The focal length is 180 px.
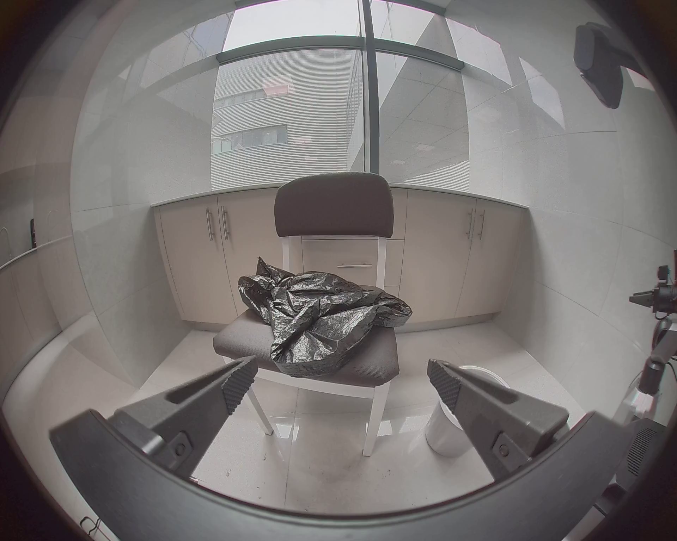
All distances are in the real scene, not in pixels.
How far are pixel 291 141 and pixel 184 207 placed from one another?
2.546 feet

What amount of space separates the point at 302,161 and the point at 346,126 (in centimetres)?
36.7

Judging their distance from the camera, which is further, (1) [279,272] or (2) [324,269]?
(2) [324,269]

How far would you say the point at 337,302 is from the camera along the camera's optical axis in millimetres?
387

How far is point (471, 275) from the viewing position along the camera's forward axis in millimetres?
851

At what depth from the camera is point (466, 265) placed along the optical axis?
830mm

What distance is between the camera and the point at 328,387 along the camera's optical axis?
0.963 ft

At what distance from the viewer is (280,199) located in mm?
567

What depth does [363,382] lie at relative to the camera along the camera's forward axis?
0.880ft

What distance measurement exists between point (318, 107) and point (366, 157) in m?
0.477

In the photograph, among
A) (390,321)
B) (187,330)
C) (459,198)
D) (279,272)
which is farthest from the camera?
(187,330)

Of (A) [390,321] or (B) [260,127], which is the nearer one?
(A) [390,321]

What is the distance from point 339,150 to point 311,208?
0.766m

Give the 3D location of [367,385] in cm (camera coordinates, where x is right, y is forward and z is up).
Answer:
(4.7, 26.9, -18.9)

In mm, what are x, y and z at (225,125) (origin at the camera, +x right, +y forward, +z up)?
(-809, 948, 1033)

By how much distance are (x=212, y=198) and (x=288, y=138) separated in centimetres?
69.2

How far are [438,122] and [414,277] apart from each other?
3.967 feet

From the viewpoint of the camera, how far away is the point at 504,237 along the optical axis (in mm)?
785

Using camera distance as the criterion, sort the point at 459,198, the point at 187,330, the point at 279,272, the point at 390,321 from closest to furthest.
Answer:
the point at 390,321
the point at 279,272
the point at 459,198
the point at 187,330

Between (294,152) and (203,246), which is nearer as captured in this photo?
(203,246)

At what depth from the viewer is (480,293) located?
0.896 metres

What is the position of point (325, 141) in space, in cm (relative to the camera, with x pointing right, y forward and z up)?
(-8.5, 102.6, 83.5)

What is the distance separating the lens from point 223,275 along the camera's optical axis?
30.77 inches
